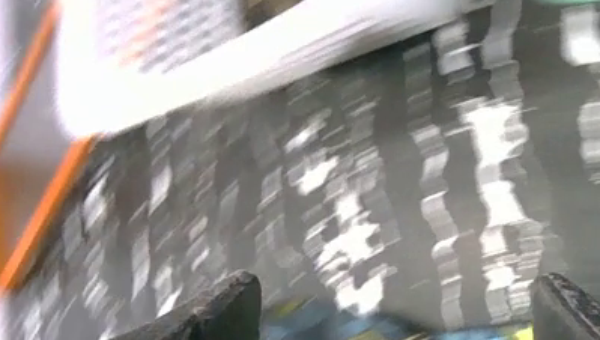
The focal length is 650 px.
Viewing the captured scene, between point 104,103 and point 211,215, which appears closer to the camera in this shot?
point 104,103

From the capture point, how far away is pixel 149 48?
43.3 centimetres

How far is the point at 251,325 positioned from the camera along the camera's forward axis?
14.5 cm

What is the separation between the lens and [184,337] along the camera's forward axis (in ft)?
0.346

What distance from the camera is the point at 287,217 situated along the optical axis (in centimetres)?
41.1

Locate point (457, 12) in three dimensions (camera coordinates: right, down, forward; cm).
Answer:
(7.7, -7.7, 31.4)

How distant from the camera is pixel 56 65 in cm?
72.6

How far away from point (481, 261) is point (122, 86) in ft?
0.801

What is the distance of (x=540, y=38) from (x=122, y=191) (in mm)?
419

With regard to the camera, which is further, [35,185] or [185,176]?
[35,185]

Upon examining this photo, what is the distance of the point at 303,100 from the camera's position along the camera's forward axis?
409 mm

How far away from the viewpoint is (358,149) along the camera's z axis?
364mm

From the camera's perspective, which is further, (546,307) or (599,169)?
(599,169)

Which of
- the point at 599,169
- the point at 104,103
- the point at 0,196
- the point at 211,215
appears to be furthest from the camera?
the point at 0,196

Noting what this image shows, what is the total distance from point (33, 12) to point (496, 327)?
2.205 ft

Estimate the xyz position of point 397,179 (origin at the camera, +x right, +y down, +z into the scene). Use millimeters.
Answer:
(52, 5, 338)

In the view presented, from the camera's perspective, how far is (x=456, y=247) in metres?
0.303

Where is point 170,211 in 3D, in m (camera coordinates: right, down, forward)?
(-0.096, 0.033, 0.530)

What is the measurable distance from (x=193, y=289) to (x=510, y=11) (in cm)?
30.9

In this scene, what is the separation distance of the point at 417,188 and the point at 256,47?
114 millimetres

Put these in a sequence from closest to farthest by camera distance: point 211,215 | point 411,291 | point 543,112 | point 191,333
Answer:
1. point 191,333
2. point 543,112
3. point 411,291
4. point 211,215

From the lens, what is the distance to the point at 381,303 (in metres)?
0.338

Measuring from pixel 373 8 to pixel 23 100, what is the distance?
1.941 feet
